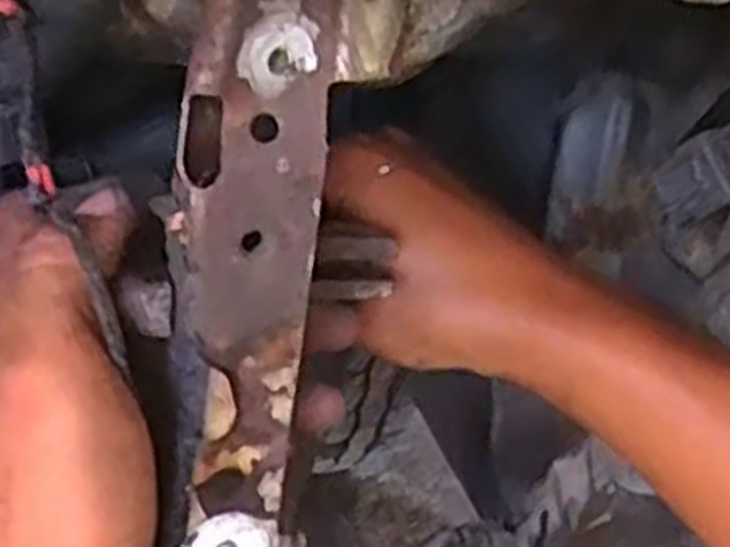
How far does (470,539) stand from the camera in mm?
505

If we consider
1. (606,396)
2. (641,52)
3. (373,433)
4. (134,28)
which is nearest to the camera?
(134,28)

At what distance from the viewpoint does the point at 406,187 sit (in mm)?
386

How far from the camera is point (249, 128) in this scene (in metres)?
0.284

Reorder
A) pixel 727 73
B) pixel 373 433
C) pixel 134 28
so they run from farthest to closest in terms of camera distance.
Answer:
1. pixel 373 433
2. pixel 727 73
3. pixel 134 28

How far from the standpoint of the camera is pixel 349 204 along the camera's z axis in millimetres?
380

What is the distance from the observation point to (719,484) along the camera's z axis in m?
0.340

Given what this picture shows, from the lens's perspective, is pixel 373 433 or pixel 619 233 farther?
pixel 373 433

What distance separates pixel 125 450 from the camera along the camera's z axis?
0.905 feet

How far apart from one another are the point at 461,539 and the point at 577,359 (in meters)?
0.163

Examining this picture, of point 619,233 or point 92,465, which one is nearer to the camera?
point 92,465

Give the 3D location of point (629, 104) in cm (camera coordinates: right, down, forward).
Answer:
(12.5, -8.0, 52.7)

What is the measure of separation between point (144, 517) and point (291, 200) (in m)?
0.087

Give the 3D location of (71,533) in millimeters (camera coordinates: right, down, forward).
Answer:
(-68, 60, 263)

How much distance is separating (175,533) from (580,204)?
0.310 meters

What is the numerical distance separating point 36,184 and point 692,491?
0.716 feet

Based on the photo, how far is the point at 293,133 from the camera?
287 millimetres

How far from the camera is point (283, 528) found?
32.8cm

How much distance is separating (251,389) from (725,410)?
5.72 inches

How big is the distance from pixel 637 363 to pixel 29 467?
187 mm

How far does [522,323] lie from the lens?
37.4 centimetres

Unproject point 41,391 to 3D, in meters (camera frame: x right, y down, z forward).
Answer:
(-0.076, 0.028, 0.267)

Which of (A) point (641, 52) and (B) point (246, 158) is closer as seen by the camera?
(B) point (246, 158)
